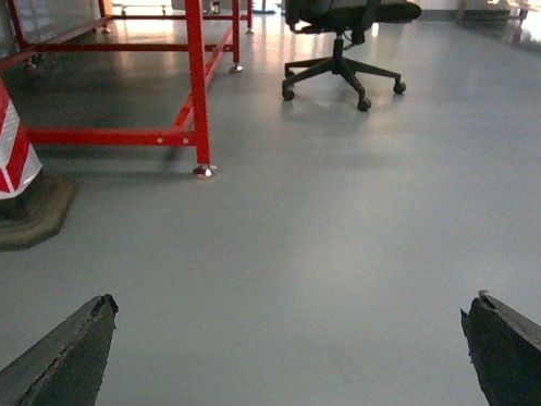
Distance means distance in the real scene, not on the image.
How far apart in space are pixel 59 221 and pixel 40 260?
0.142m

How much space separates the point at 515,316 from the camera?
0.294ft

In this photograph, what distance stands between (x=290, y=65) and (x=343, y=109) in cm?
54.6

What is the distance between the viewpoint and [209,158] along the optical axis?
1382 millimetres

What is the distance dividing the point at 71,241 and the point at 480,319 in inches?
44.79

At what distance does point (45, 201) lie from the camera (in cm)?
117.8

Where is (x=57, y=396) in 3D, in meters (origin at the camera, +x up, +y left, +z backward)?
(-0.035, 0.039, -0.076)

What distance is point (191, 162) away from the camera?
149.4 centimetres

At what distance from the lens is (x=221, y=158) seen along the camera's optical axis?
152.6cm

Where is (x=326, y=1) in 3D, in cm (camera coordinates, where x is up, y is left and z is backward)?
(85.0, -23.0, -185.4)

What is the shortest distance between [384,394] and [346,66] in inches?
66.16

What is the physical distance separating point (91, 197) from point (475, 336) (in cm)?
131.0

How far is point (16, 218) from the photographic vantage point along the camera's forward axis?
1.087m

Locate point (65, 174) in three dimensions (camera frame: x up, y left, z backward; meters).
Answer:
(0.093, 0.674, -1.393)

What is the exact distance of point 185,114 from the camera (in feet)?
4.914

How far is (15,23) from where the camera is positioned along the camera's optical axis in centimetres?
240.0

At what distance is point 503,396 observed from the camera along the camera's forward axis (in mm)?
88

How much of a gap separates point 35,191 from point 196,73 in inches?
21.82
